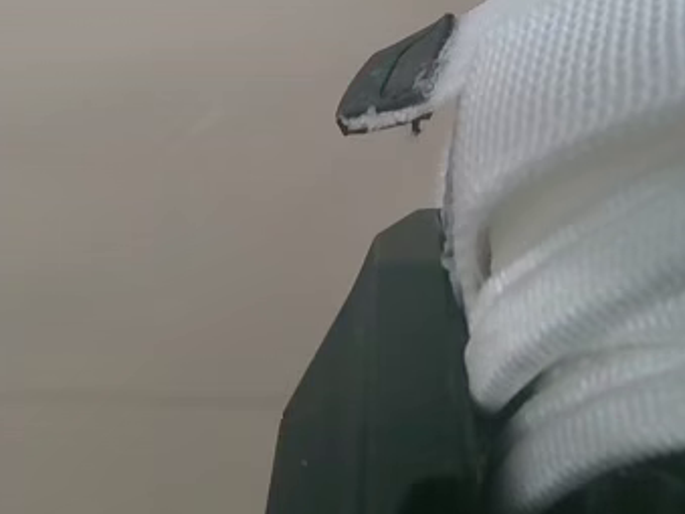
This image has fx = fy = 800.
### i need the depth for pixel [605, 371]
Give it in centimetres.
5.7 cm

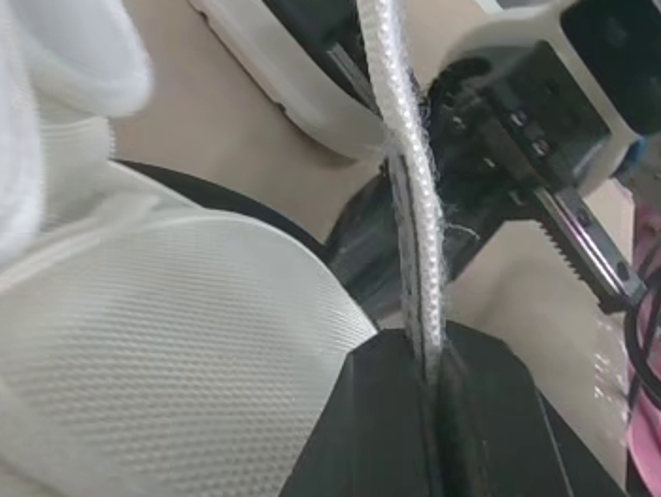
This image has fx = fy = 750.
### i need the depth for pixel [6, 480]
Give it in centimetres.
8.7 cm

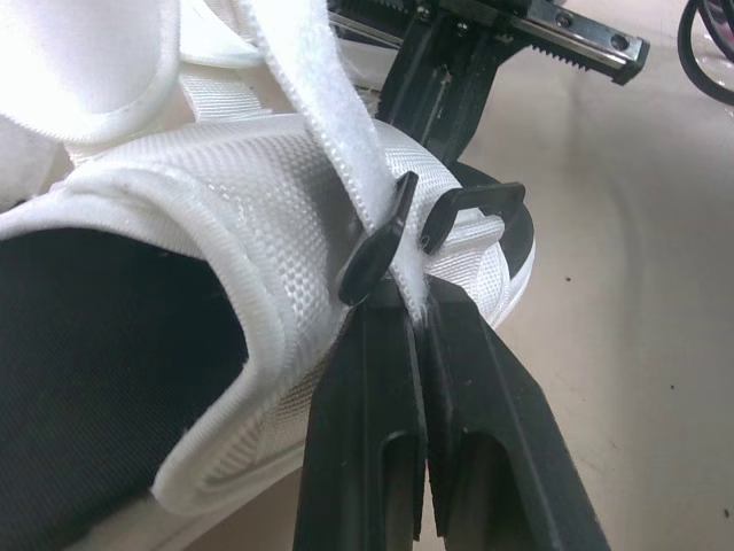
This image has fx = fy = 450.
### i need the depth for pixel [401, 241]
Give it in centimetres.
7.9 cm

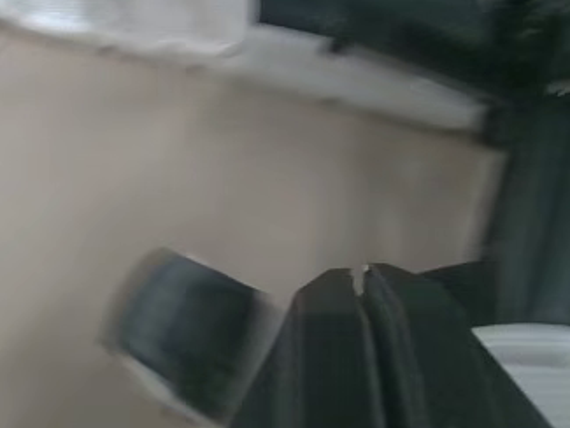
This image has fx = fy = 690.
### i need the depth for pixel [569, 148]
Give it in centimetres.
13.2 cm

